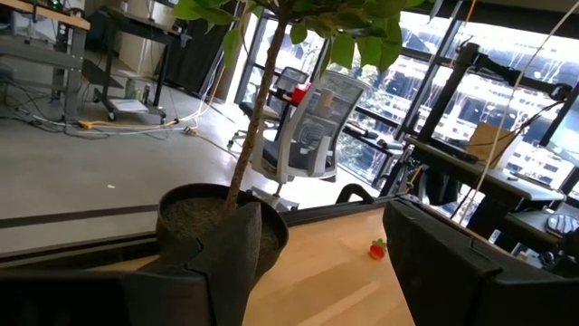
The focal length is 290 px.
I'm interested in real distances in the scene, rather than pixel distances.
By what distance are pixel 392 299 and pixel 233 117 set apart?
12.480 feet

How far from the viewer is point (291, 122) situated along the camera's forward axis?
165.7cm

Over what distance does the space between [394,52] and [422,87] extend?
3.552 metres

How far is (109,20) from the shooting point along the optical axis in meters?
2.726

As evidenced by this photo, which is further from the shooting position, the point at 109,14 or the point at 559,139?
the point at 109,14

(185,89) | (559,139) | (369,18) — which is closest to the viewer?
(369,18)

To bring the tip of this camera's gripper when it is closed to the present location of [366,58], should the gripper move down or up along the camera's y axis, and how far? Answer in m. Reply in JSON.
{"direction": "up", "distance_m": 0.109}

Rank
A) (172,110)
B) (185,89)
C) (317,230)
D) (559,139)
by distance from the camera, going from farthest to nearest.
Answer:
(185,89) → (172,110) → (559,139) → (317,230)

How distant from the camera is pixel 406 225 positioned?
0.085 metres

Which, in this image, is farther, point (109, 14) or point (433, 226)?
point (109, 14)

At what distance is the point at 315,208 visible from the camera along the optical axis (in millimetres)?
560

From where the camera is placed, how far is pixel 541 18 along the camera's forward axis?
8.274 ft

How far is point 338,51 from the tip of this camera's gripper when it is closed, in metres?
0.155

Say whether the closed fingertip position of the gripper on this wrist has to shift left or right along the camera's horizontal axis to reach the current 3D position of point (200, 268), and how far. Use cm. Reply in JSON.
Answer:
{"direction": "left", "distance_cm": 2.9}

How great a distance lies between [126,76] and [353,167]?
2907 mm

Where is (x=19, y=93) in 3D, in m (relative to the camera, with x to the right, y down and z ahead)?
(-2.229, -0.592, 2.372)

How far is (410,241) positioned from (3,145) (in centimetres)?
247.1

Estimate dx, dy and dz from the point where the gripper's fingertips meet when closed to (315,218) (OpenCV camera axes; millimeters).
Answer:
(32, 76, 426)

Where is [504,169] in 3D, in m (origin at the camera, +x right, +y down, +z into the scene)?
(0.867, 0.014, 1.186)

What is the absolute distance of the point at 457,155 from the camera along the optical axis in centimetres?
108.8

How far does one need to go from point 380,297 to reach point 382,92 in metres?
3.431

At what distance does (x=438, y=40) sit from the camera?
10.597ft

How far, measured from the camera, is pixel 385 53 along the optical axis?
23.5 cm

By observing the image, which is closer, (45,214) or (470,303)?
(470,303)

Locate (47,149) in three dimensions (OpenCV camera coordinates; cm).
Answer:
(-159.3, -10.7, 188.7)

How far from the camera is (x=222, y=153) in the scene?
2.901m

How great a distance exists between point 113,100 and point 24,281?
3.258 meters
